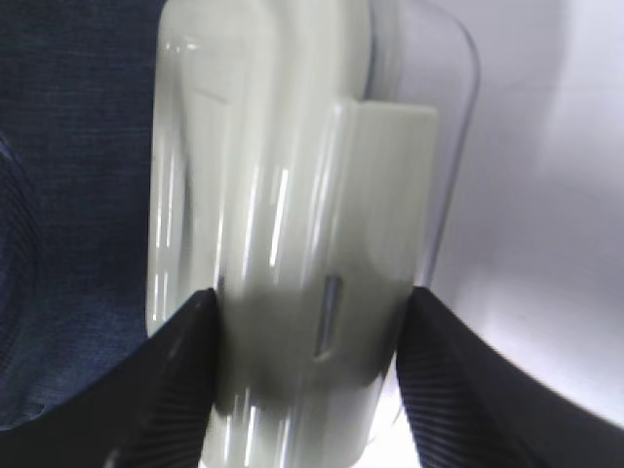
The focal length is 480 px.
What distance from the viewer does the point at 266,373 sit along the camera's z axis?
109 mm

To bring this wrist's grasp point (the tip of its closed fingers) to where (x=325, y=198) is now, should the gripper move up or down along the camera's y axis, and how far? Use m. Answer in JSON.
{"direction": "up", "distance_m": 0.029}

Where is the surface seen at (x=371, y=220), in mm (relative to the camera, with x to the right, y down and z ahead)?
(12, 1, 99)

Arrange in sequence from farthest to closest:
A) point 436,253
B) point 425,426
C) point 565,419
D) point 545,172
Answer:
1. point 436,253
2. point 545,172
3. point 425,426
4. point 565,419

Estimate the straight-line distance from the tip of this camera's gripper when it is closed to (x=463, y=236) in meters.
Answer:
0.052

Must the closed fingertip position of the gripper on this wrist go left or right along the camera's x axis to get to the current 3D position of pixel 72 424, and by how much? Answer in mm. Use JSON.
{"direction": "left", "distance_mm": 31}

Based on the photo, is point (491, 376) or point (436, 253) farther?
point (436, 253)

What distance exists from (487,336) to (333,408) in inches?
2.00

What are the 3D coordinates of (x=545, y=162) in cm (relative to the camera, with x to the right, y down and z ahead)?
(5.7, -1.3, 11.9)

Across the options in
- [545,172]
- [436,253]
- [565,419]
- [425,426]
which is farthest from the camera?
[436,253]

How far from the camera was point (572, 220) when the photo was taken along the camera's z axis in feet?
0.378

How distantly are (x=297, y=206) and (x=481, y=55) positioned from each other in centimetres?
7.2

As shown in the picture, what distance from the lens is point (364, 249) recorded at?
10.0 cm

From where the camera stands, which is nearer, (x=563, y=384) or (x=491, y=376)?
(x=491, y=376)

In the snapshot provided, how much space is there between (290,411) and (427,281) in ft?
0.203

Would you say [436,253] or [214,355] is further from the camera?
[436,253]

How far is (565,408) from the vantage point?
0.228ft

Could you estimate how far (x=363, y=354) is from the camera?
111 millimetres

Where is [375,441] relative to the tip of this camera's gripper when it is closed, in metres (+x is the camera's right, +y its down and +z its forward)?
(0.023, 0.055, 0.052)

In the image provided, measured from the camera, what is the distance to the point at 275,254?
0.102 meters

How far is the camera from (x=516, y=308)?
0.128 m

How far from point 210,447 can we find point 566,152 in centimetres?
11.4

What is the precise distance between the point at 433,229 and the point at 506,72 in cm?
4.8

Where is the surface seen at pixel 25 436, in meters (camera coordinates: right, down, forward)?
(-0.037, 0.028, 0.062)

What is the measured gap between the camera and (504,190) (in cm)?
12.8

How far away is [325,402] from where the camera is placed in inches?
4.36

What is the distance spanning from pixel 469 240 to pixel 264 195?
0.218 ft
